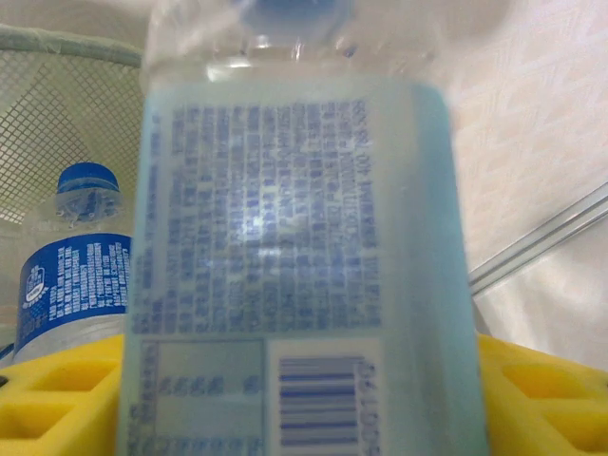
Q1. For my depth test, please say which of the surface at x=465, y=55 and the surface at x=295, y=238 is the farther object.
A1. the surface at x=465, y=55

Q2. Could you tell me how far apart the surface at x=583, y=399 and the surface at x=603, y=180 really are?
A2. 57.1 centimeters

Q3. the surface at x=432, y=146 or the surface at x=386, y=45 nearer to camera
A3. the surface at x=432, y=146

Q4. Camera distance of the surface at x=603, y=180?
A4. 49.6 centimeters

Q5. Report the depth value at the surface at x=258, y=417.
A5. 5.3 centimeters

